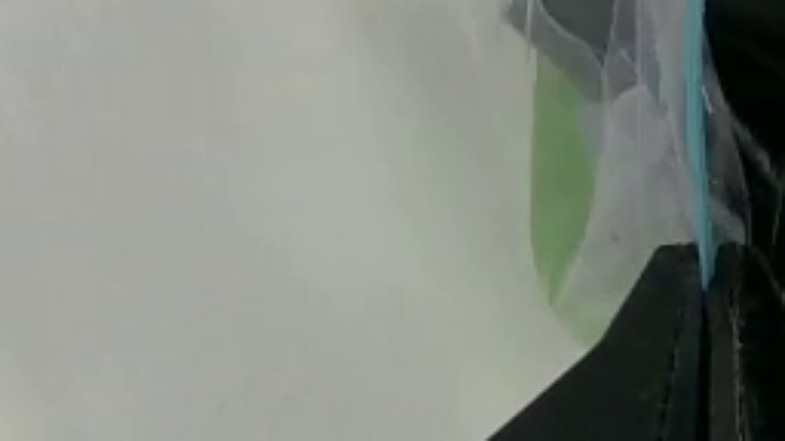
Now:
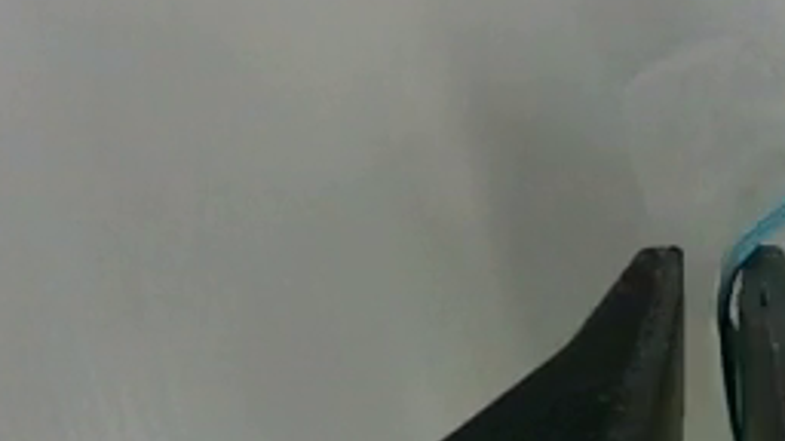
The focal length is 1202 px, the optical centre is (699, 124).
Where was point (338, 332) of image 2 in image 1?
[192, 330]
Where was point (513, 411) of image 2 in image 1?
on the gripper
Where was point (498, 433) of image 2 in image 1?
on the gripper
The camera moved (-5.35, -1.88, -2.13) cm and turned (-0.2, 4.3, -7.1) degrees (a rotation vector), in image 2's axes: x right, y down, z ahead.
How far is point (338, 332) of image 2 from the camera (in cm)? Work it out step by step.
Match in image 1: (192, 330)
Lens distortion: small
Corrected for the turn = (192, 330) rotated by (0.2, -4.3, 7.1) degrees = (60, 261)
Parallax in x = 60 - 338 = -278 px
Pixels from centre = 60 - 699 = -639 px
Depth = (focal length × move right - pixels from centre × move ahead) / parallax = (1202 × (-5.35) - (-639) × (-2.13)) / (-278) = (-6430.7 - 1361.07) / (-278) = -7791.77 / (-278) = 28.0 cm
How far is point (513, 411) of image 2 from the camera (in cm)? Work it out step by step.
Match in image 1: it moves with the camera, so can't triangulate
Estimated depth ≈ 9.3 cm
